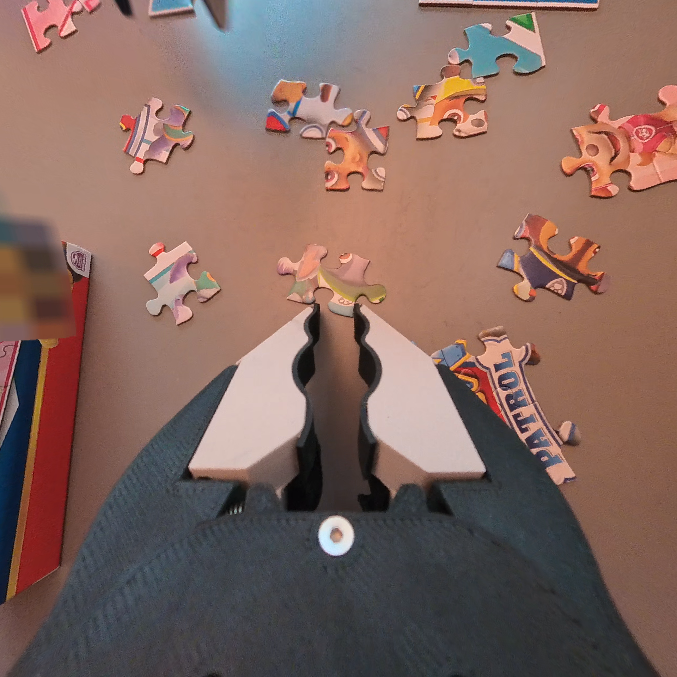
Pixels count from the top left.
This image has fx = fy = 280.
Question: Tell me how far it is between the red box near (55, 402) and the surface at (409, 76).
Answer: About 270 millimeters

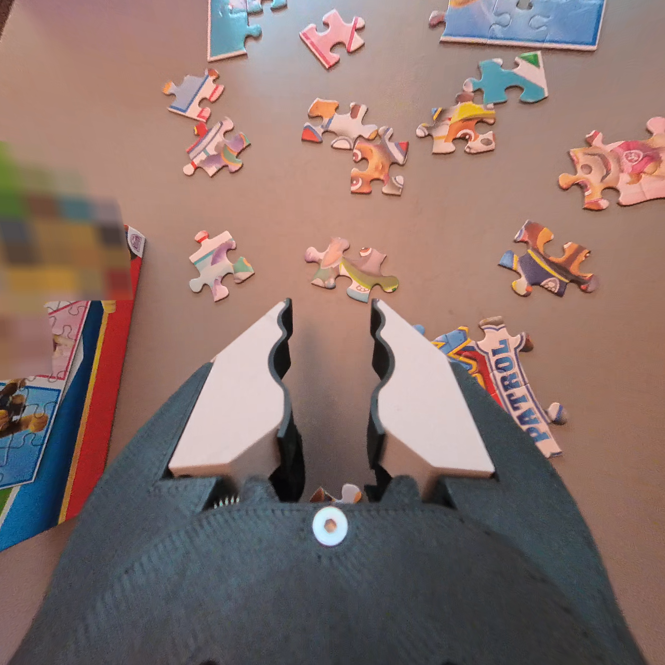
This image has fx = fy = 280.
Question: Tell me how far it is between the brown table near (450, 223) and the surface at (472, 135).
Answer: About 62 millimeters

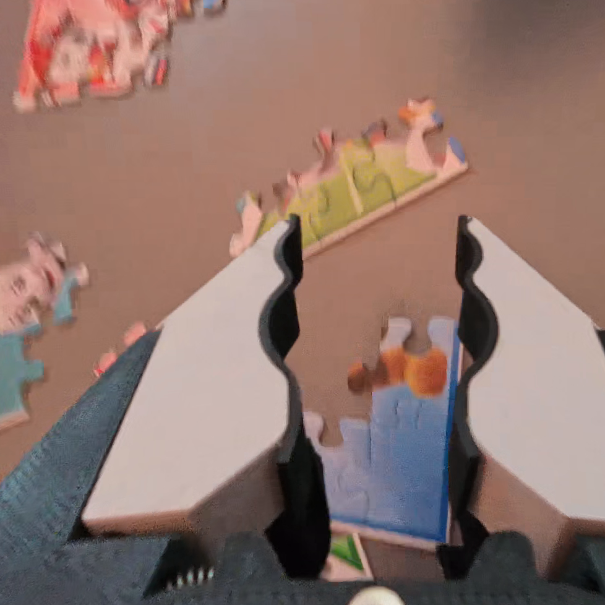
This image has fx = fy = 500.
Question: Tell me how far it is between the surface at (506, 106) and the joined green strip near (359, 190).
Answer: About 69 millimeters

